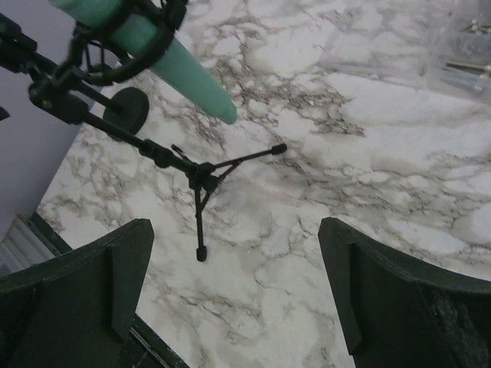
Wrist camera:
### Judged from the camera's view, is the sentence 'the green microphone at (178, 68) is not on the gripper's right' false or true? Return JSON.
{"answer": "true"}

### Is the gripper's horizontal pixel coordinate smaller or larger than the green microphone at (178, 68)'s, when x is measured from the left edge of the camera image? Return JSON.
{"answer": "larger"}

